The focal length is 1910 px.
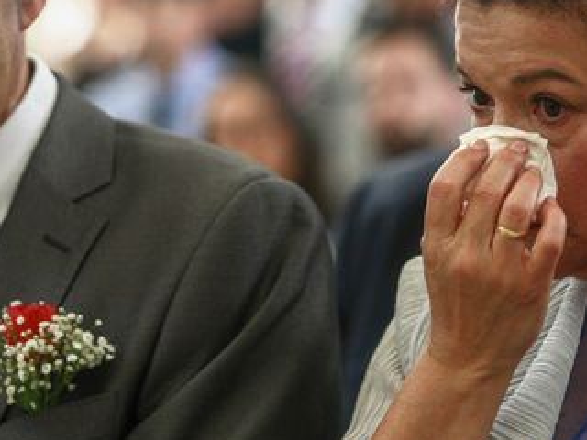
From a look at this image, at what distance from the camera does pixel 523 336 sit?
97.7 inches

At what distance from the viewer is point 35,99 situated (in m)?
3.26

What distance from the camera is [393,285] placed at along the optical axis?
3.91 meters

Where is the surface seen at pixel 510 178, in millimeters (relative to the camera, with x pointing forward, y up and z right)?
(2432, 53, 277)

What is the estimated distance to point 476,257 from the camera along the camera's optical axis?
8.05 ft

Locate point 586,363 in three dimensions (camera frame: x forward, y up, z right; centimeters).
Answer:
(262, -20, 40)

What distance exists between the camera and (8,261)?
10.2ft

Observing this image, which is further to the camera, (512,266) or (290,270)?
(290,270)

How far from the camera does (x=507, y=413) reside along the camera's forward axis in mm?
2545

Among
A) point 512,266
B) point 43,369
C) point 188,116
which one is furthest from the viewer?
point 188,116

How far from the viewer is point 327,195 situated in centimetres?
575

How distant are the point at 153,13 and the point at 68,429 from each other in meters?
4.92

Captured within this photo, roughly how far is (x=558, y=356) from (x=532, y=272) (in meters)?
0.19

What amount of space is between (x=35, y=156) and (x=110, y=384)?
17.9 inches

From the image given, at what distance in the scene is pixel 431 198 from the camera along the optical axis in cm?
248

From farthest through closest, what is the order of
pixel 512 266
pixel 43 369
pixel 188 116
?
pixel 188 116 > pixel 43 369 > pixel 512 266

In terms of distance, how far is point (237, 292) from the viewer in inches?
119

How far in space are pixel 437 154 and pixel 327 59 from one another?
339cm

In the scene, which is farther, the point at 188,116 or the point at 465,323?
the point at 188,116

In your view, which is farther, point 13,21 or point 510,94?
point 13,21

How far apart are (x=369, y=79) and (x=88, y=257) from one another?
3034 mm

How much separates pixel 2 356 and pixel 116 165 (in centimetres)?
46

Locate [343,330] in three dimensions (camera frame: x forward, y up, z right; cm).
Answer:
(403, -23, 11)
